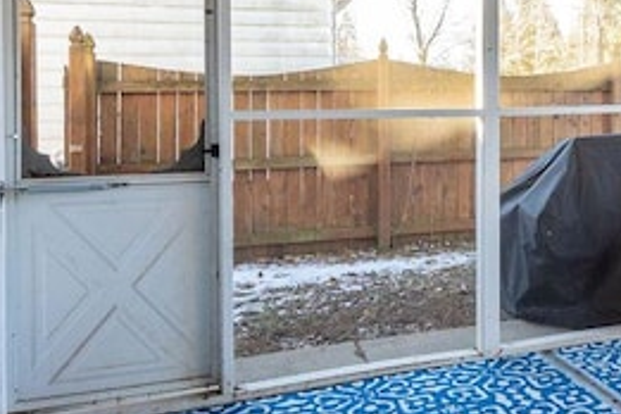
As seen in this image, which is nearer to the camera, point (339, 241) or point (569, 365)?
point (569, 365)

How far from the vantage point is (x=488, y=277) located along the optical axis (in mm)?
3904

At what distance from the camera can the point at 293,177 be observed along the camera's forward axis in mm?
4368

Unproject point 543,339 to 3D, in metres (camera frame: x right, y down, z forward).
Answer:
(1.35, 0.77, 4.05)

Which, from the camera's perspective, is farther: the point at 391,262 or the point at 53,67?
the point at 391,262

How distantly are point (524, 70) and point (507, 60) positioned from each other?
5.0 inches

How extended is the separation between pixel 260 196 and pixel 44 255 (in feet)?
3.62

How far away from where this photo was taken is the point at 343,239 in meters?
4.56

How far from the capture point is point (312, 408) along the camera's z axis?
3555 mm

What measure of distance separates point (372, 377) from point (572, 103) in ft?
6.27

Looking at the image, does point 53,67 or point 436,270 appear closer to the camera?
point 53,67

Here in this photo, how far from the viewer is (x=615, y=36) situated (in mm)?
4018

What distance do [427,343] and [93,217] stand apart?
1.89 metres

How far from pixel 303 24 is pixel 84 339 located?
188 centimetres

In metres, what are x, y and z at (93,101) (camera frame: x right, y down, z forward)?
(-0.96, -0.51, 3.63)

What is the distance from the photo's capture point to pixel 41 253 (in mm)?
3700

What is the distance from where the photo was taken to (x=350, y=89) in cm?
416

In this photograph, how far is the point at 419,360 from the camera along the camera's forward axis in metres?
3.92

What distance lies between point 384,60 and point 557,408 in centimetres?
209

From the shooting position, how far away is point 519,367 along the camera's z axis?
3.75 m

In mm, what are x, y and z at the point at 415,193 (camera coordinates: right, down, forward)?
(682, -84, 4584)
